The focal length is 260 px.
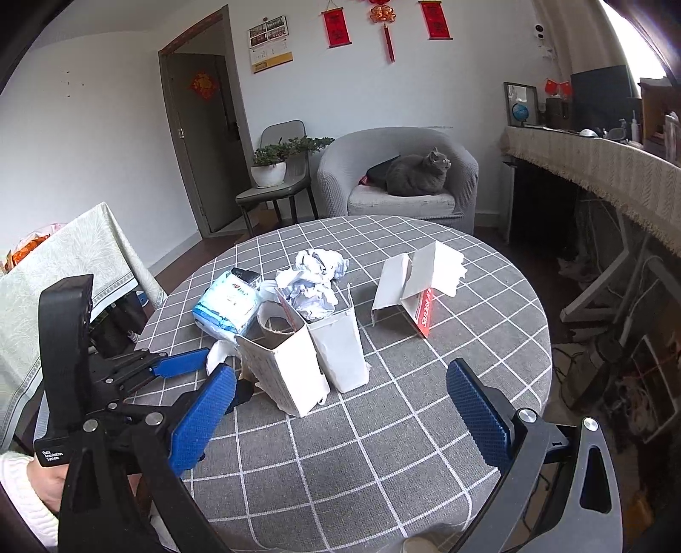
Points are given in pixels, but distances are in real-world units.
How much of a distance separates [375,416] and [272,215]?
1.89 metres

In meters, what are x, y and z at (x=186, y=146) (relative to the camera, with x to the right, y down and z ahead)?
(-1.455, -1.331, 1.910)

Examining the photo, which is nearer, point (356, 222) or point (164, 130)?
point (356, 222)

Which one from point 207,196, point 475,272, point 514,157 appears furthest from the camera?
point 207,196

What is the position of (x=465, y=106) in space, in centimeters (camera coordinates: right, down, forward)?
(75.7, -108.8, 116.3)

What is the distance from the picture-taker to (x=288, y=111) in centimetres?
146.3

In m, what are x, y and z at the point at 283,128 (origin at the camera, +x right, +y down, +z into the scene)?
(-0.380, -1.064, 1.498)

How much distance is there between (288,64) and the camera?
1252mm

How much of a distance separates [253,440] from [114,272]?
0.74 m

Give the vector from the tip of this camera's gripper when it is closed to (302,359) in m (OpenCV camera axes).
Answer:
(-0.022, 0.004, 0.012)

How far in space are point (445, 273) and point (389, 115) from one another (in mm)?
1564

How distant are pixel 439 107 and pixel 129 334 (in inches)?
86.65

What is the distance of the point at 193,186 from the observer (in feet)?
6.88

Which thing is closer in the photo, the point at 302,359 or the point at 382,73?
the point at 302,359

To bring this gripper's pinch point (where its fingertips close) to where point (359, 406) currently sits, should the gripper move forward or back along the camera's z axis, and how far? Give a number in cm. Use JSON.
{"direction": "forward", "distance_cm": 3.7}

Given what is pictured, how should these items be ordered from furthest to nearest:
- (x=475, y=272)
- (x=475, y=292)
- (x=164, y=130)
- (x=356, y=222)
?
(x=164, y=130) → (x=356, y=222) → (x=475, y=272) → (x=475, y=292)

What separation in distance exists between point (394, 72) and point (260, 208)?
1.39 m

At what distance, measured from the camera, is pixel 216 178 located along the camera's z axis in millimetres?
2342

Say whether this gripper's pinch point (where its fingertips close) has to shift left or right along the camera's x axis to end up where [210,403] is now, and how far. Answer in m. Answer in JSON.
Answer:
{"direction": "left", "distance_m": 0.051}

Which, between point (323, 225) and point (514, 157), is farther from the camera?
point (514, 157)

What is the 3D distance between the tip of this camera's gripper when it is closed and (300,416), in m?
0.07

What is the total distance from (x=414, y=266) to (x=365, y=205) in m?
0.93

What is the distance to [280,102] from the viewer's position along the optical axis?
56.51 inches

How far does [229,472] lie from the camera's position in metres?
0.13

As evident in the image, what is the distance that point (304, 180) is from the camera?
4.836ft

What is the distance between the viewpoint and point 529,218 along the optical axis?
3.848 feet

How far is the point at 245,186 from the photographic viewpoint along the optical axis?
108.05 inches
